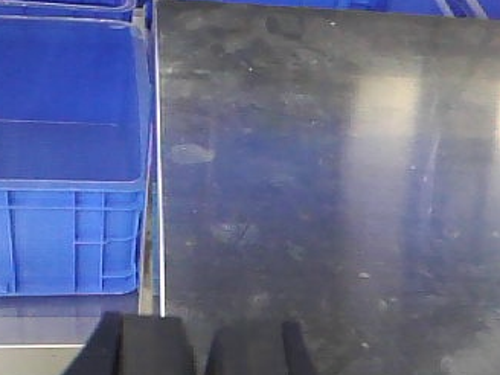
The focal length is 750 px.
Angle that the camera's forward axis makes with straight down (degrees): 49
